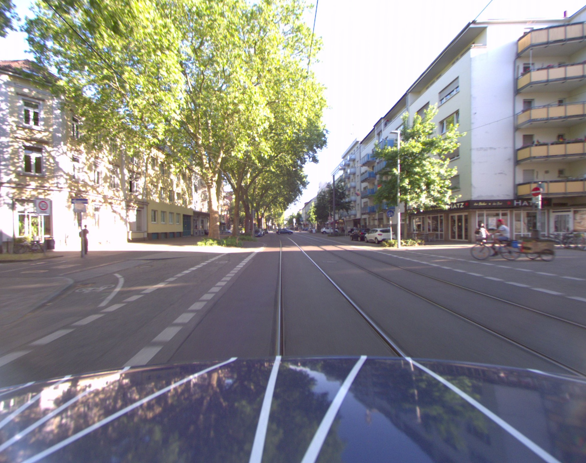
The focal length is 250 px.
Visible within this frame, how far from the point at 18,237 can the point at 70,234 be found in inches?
112

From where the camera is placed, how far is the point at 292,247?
21183 mm

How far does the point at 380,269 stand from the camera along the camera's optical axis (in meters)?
9.85

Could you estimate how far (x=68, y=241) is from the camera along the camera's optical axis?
1851 cm

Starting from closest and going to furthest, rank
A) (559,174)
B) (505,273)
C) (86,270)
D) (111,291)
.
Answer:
(111,291), (505,273), (86,270), (559,174)

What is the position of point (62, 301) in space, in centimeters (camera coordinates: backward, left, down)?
(-625, 604, 182)

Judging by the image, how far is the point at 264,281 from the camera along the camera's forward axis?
7929mm

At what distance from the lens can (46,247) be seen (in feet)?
55.5

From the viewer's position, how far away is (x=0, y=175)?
52.8 feet

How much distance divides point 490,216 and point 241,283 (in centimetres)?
2721

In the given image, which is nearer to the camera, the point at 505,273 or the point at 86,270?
the point at 505,273

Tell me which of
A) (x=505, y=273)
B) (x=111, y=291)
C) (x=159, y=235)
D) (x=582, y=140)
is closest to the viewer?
(x=111, y=291)

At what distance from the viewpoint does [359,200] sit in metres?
49.1

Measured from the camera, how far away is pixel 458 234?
27030mm

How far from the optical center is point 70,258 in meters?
14.5

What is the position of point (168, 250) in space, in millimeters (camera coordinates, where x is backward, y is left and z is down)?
(-19295, 9879, 1482)

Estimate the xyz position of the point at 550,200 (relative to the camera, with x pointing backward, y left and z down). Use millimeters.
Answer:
(-20889, -20033, -2424)

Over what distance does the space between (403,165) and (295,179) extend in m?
16.4

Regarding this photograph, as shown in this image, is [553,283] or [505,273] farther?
[505,273]

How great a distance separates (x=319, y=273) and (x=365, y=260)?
14.2ft

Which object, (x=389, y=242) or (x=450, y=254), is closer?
(x=450, y=254)

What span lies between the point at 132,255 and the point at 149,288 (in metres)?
9.99

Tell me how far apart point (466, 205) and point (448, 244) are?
3.37 m
